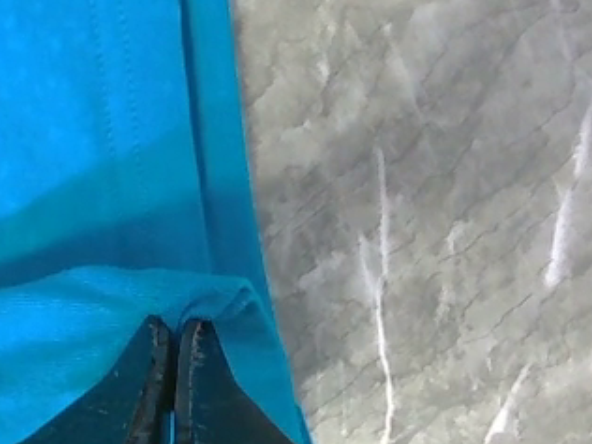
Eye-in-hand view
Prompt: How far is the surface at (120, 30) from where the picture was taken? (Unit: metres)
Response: approximately 0.163 m

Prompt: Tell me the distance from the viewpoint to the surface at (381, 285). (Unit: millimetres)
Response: approximately 190 mm

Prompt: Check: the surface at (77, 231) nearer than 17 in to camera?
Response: yes

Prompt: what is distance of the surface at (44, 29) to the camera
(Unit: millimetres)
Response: approximately 161 mm

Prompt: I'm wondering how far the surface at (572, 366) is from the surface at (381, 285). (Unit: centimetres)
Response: approximately 5.7 cm

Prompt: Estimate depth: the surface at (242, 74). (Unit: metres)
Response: approximately 0.171 m

